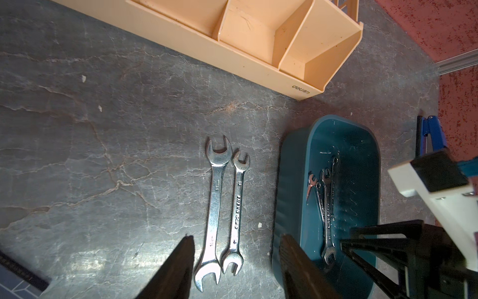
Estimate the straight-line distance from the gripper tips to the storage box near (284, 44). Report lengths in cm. 20.7
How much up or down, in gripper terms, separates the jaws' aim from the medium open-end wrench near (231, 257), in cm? down: 12.9
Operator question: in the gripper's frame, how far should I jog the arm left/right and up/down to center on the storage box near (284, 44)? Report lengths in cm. right: 5.7; up: 10.2
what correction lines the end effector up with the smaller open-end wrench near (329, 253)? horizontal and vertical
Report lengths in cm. right: 15.9; down: 19.4
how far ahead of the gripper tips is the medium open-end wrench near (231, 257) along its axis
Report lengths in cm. 7.3
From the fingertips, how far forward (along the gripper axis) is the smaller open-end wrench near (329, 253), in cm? 11.8
